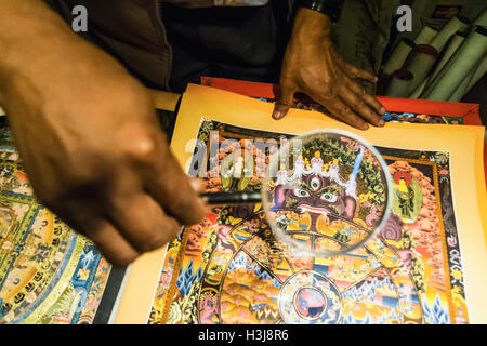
real distance the magnifying glass located at (321, 194) to the magnifier rim located at (327, 252) (centimeters) ... 4.9
real distance the spot at pixel (423, 172) to the spot at pixel (345, 145) (centimeters) ... 7.6
real distance the spot at pixel (475, 214) to the spot at pixel (418, 202) (centimeters) ... 4.6
